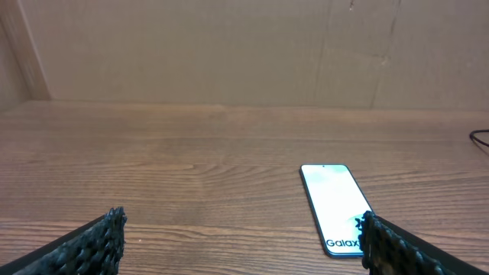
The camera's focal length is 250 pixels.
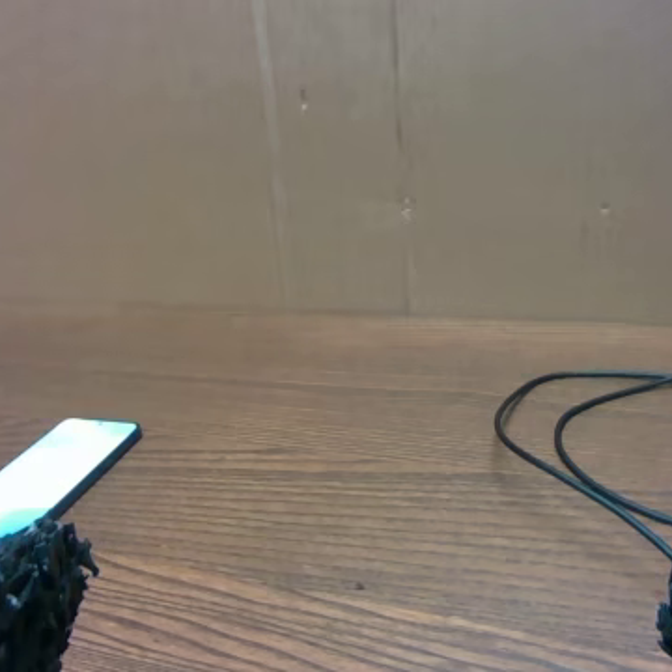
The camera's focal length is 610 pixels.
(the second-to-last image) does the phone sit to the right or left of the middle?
right

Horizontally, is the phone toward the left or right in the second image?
left

